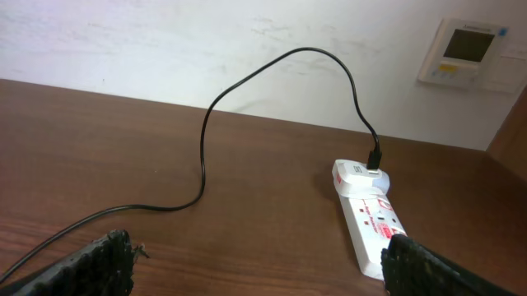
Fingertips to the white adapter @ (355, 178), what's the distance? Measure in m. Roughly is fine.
Something like 0.29 meters.

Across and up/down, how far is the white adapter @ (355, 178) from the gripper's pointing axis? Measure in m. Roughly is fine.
Go 0.12 meters right and 0.11 meters down.

